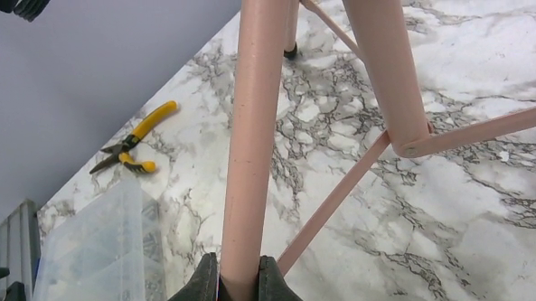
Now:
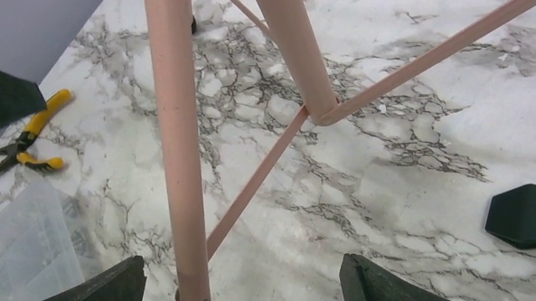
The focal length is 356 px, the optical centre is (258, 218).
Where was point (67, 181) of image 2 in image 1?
[154, 184]
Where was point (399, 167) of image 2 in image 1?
[516, 228]
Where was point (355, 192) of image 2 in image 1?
[453, 247]
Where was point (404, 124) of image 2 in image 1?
[531, 177]
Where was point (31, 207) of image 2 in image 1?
[116, 202]
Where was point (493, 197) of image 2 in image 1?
out of view
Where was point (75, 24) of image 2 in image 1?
[195, 46]
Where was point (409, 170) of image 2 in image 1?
[530, 233]
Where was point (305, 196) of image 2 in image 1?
[391, 242]
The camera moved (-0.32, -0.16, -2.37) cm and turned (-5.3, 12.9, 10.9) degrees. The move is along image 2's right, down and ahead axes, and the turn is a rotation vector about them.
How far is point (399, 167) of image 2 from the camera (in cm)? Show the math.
Same point in image 1: (516, 228)
Lens distortion: small
With the camera's turn undone = (516, 228) rotated by (5.3, -12.9, -10.9) degrees = (406, 159)
Disparity in y = 159 − 167 = -8 px, too small to triangulate
Estimated depth ≈ 25.2 cm
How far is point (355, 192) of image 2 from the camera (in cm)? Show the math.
Same point in image 1: (453, 247)
Lens distortion: small
With the camera's turn undone = (453, 247) rotated by (5.3, -12.9, -10.9) degrees = (358, 186)
Disparity in y = 186 − 192 = -6 px, too small to triangulate
Estimated depth ≈ 25.9 cm
